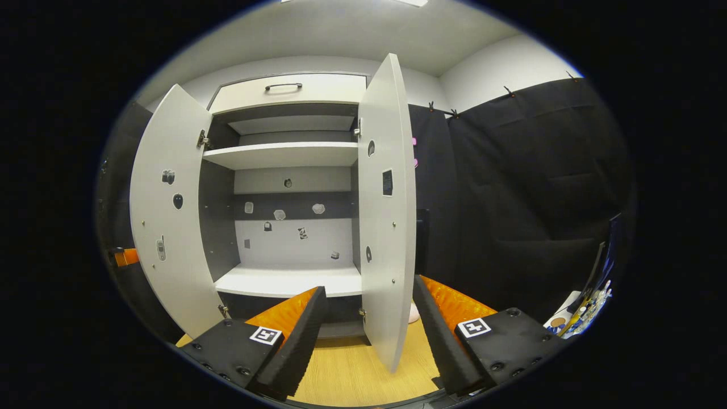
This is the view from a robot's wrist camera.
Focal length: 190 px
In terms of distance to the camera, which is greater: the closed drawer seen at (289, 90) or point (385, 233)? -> The closed drawer seen at (289, 90)
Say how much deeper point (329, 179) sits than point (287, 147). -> 0.31 metres
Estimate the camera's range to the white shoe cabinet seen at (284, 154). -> 0.48 metres
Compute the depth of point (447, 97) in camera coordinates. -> 1.46 metres
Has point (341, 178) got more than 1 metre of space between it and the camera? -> Nope
